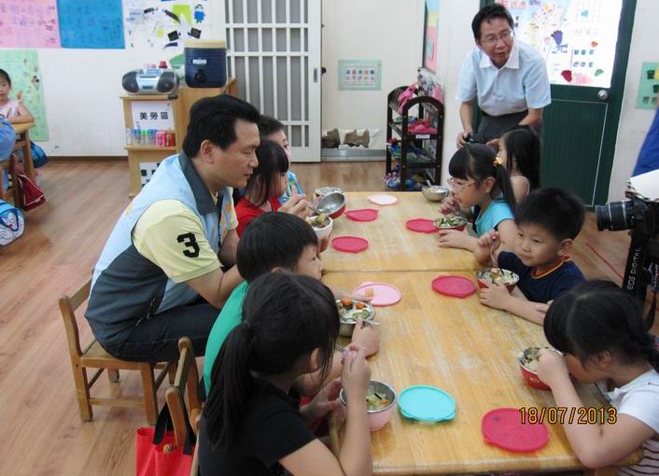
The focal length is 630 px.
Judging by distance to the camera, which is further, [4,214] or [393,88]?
[393,88]

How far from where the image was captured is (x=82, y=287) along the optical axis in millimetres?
2143

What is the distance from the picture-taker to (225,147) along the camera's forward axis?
1.95 meters

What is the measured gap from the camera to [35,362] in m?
2.82

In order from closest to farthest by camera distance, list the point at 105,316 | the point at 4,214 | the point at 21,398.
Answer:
the point at 105,316
the point at 21,398
the point at 4,214

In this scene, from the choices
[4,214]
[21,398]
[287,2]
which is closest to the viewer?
[21,398]

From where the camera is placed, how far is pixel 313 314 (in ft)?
4.00

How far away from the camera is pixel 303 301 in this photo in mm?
1217

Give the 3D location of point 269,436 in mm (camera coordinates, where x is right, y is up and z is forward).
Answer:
(-113, -373, 1180)

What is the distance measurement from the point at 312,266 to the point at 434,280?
1.69 feet

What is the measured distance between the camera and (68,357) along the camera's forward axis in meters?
2.85

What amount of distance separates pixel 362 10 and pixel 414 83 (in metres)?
0.88

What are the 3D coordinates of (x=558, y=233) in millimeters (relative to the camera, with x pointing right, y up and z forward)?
(709, 13, 1941)

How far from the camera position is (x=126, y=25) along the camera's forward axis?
5.97m

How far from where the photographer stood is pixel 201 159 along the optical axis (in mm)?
1979

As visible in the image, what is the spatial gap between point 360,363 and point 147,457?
644 millimetres

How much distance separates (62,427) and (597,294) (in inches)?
78.7

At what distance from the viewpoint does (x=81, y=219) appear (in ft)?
15.5

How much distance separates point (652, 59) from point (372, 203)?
8.44ft

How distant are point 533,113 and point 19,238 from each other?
11.2 ft

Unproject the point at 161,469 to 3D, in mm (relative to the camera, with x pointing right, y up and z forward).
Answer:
(-410, -562, 1526)

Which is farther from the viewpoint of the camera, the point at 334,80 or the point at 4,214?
the point at 334,80
